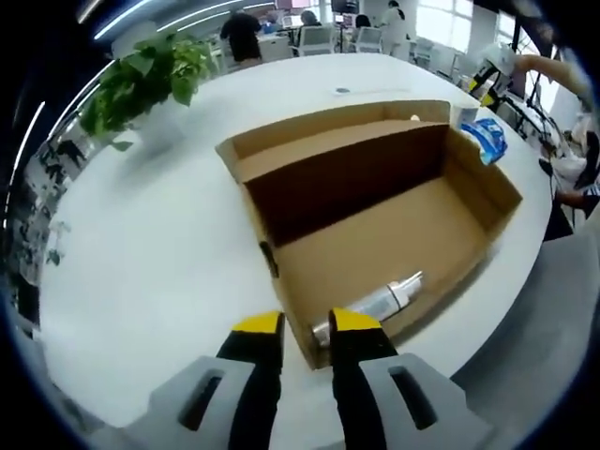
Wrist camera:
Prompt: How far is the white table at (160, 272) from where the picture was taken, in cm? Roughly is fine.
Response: 22 cm

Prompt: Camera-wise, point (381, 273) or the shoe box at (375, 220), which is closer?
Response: Point (381, 273)

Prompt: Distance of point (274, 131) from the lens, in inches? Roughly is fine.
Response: 11 in

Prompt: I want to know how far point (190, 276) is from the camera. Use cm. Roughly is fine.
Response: 21 cm

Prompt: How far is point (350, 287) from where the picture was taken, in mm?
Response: 194 mm

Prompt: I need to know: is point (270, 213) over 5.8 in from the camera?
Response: Yes

